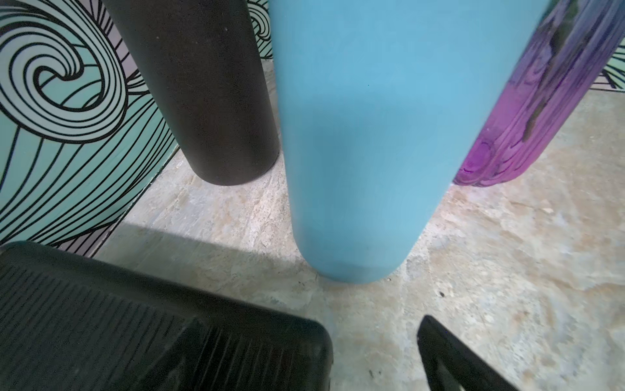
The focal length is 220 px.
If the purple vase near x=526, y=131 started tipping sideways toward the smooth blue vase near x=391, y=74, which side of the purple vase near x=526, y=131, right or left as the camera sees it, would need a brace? left
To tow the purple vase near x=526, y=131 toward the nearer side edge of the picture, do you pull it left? no
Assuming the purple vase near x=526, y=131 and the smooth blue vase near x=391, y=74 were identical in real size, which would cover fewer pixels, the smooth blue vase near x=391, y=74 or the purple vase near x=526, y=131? the purple vase
